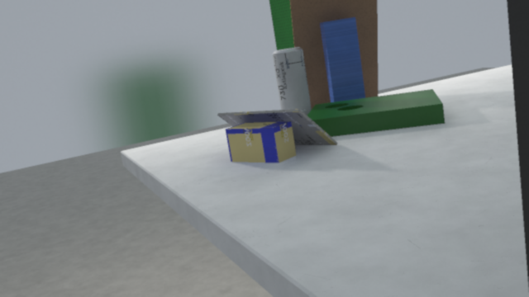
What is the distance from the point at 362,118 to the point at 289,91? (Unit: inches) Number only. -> 7.3
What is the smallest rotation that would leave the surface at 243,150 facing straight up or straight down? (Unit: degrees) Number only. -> 90
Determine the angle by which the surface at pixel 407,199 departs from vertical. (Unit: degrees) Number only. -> 90
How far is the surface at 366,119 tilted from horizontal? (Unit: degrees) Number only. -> 90
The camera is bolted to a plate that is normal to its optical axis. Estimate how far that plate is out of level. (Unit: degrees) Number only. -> 79
